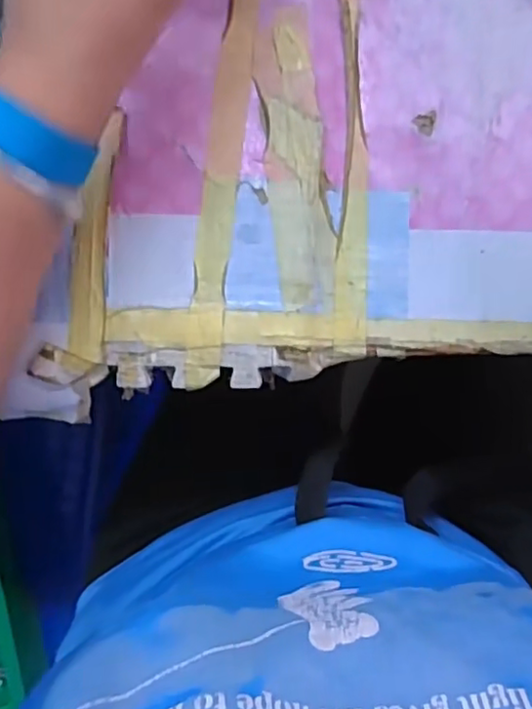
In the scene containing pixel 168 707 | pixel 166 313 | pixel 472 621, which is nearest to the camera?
pixel 168 707

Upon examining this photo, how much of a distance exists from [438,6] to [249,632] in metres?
0.328

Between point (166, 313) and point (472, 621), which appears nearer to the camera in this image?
point (472, 621)

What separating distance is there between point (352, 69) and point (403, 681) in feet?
0.976

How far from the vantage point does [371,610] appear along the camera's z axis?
28.0 centimetres

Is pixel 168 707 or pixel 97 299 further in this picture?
pixel 97 299

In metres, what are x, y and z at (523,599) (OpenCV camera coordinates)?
(0.125, 0.119, 0.284)

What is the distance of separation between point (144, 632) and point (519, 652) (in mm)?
160

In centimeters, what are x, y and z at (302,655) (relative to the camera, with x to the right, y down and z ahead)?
(1.6, 12.6, 25.4)

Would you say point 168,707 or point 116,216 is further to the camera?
point 116,216

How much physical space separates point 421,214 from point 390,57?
85 millimetres

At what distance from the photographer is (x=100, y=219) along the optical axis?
0.324m

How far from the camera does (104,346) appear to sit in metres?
0.323

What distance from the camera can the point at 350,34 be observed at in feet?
1.081

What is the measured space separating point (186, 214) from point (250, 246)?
3.6cm

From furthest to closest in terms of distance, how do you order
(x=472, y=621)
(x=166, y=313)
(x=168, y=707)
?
1. (x=166, y=313)
2. (x=472, y=621)
3. (x=168, y=707)

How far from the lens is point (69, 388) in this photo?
1.065 feet

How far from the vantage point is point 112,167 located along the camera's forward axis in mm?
324

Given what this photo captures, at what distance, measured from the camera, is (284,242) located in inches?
12.55

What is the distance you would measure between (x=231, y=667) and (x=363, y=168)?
248 mm

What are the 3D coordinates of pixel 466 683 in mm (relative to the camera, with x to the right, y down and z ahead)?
(82, 134, 240)

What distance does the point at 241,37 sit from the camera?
325mm

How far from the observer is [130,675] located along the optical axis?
0.808 ft
